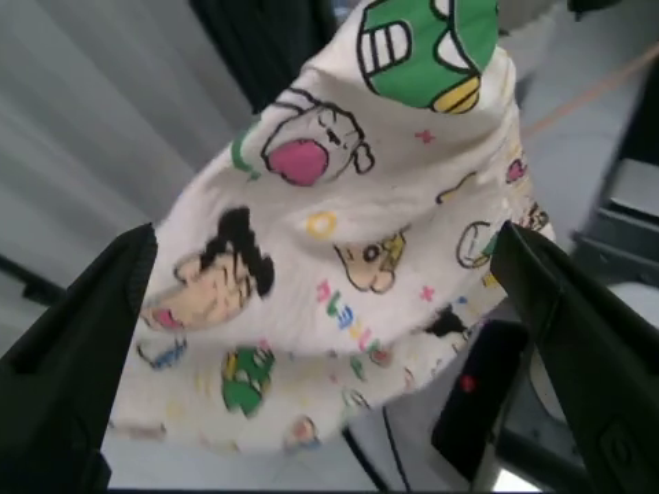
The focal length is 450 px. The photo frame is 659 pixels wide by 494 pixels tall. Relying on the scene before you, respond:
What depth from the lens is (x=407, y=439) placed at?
84.2 centimetres

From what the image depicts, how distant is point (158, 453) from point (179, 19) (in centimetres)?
124.0

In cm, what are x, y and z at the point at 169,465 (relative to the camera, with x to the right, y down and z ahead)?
(-43.9, 60.3, 118.0)

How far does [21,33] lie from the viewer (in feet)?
3.110

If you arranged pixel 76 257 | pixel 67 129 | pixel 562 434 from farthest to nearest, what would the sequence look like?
pixel 76 257 → pixel 67 129 → pixel 562 434

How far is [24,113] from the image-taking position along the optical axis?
3.328 ft

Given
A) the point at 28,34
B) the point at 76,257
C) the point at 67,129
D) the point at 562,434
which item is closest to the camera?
the point at 562,434

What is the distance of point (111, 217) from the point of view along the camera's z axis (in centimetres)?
133.8

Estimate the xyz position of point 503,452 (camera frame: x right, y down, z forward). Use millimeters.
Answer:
(146, 174, 389)

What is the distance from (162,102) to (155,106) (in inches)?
1.03

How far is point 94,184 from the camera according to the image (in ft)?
4.070

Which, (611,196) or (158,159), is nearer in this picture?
(611,196)

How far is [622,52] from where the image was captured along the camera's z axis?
1.373 meters

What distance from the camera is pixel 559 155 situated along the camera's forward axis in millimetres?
1283

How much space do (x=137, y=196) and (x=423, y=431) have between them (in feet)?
3.535

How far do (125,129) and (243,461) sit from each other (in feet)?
3.224

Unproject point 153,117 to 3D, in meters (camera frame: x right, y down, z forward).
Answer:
(-0.537, -0.395, 1.314)

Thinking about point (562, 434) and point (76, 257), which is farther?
point (76, 257)

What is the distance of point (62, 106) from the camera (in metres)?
1.085

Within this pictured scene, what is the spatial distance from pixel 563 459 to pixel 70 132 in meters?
1.250

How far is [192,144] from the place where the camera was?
4.871 feet

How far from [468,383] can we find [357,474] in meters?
0.397

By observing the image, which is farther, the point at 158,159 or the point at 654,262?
the point at 158,159
